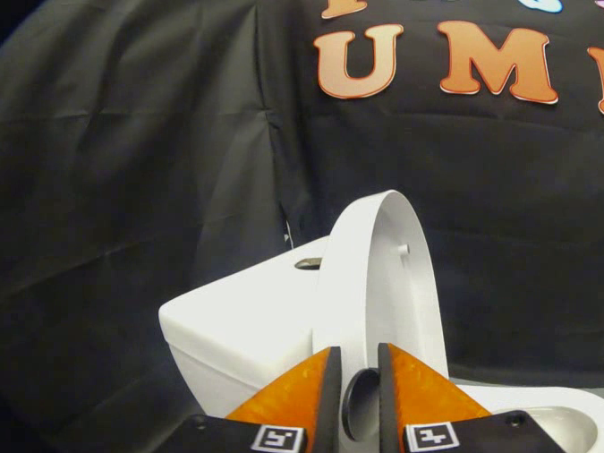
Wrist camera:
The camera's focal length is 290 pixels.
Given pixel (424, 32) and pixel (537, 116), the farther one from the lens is pixel (424, 32).
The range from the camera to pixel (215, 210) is 37.4 inches.
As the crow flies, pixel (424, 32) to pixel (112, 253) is 48.2 inches.
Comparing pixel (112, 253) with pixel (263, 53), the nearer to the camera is pixel (112, 253).
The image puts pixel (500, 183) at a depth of 27.3 inches.
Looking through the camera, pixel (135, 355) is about 28.5 inches away.
